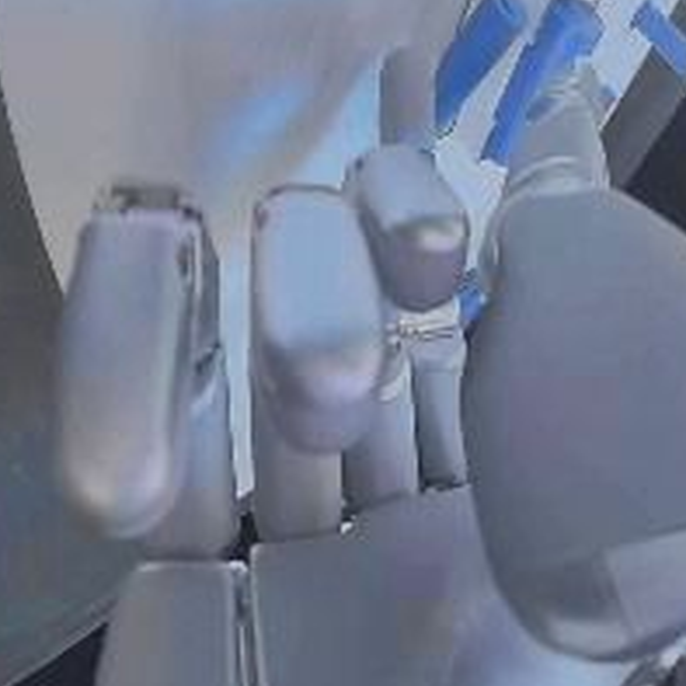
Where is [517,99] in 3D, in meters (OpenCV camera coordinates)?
(0.062, -0.071, 0.153)

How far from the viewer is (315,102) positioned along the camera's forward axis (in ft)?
0.418

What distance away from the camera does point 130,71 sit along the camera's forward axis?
8.9 centimetres

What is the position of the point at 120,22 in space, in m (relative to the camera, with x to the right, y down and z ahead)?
(-0.047, -0.046, 0.080)

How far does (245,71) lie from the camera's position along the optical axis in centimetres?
10.7

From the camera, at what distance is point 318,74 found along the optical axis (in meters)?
0.121

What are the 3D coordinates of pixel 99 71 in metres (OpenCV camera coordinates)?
(-0.052, -0.040, 0.085)

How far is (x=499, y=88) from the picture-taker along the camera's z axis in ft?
0.509

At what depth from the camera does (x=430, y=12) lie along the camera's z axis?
125mm

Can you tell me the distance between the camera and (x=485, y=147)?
17.4cm

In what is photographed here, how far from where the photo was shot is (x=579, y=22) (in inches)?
5.08

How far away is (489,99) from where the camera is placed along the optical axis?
0.158 m
